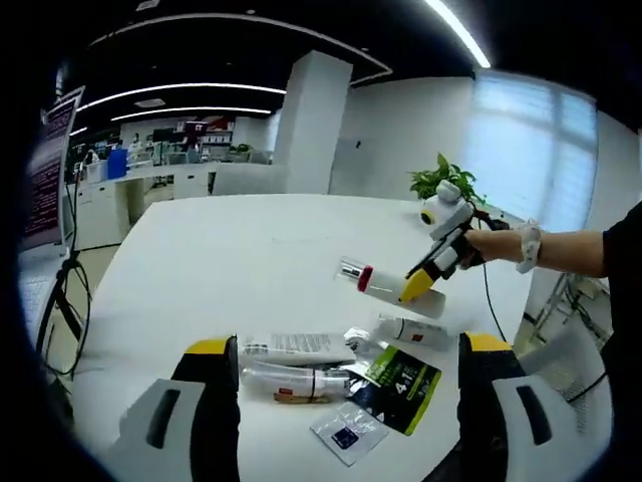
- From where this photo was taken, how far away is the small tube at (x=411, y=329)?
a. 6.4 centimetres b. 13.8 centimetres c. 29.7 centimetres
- c
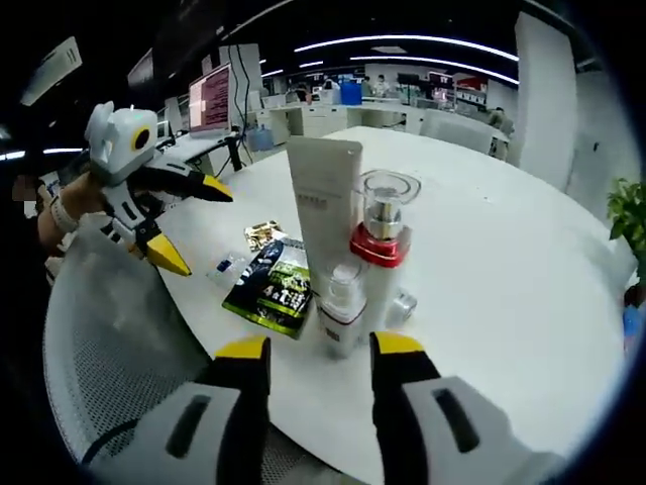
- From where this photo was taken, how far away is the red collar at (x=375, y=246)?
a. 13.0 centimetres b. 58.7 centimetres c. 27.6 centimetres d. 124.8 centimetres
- a
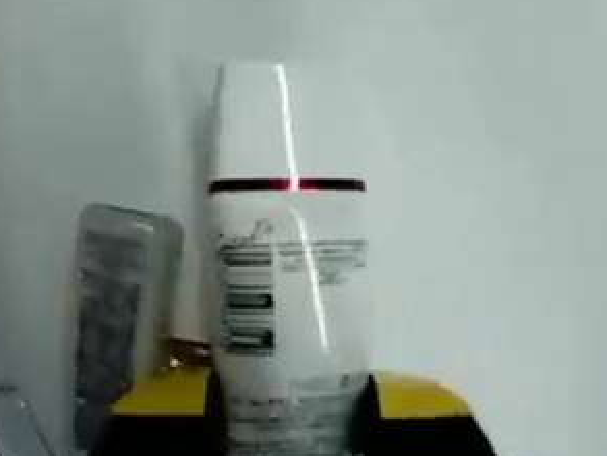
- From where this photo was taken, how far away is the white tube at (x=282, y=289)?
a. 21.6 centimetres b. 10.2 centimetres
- b
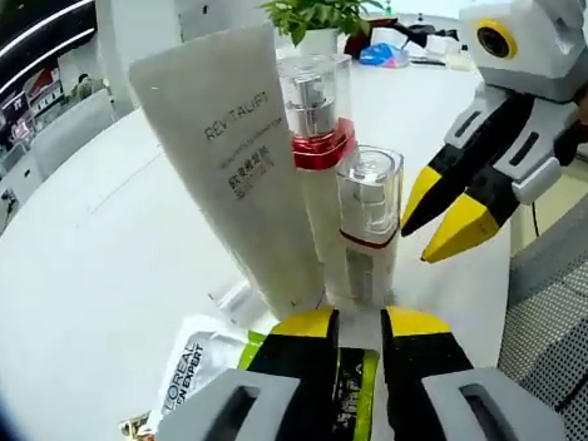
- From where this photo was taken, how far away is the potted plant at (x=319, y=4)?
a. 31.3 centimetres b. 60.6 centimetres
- b
